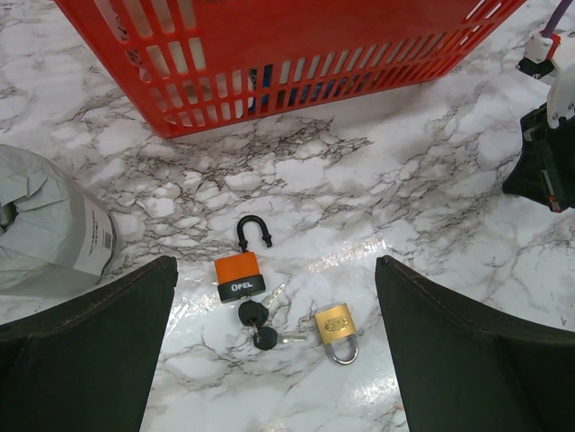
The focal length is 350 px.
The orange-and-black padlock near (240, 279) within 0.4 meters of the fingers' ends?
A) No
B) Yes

B)

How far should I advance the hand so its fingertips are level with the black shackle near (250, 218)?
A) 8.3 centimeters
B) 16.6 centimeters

B)

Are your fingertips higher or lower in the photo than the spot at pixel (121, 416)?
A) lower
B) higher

B)

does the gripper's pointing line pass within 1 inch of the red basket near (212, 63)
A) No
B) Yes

A)

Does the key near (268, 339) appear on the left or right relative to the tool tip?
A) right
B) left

B)

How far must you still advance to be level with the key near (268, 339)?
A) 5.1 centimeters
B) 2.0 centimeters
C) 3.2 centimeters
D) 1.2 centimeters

A)

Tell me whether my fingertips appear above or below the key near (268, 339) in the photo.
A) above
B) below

A)

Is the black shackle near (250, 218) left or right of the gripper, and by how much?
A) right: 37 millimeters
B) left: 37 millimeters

B)

